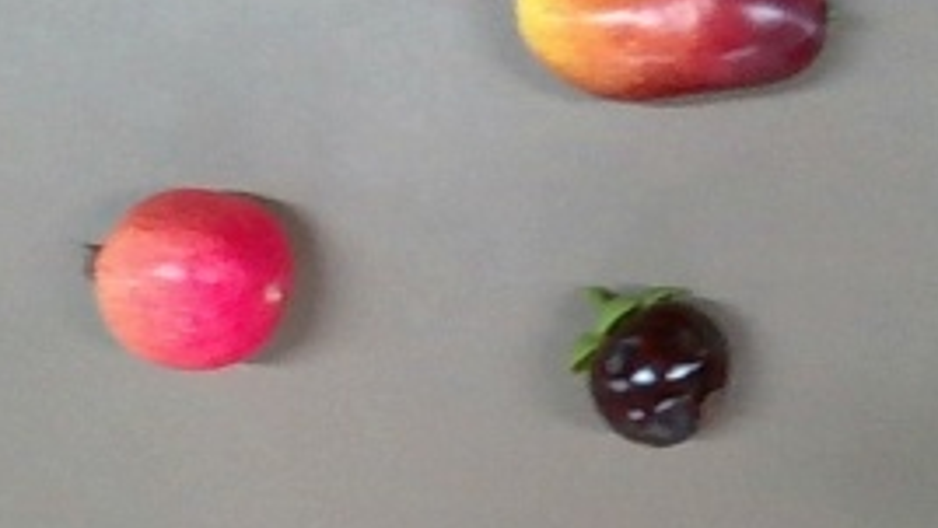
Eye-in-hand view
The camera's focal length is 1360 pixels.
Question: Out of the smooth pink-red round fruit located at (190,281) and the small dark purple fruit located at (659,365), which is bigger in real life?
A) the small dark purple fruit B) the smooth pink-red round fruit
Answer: B) the smooth pink-red round fruit

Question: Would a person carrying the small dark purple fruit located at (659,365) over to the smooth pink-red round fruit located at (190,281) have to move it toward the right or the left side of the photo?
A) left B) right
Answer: A) left

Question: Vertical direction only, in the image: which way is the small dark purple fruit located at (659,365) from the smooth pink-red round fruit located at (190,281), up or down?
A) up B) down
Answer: B) down

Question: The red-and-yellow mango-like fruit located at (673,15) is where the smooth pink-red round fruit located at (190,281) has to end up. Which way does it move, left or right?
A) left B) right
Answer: B) right

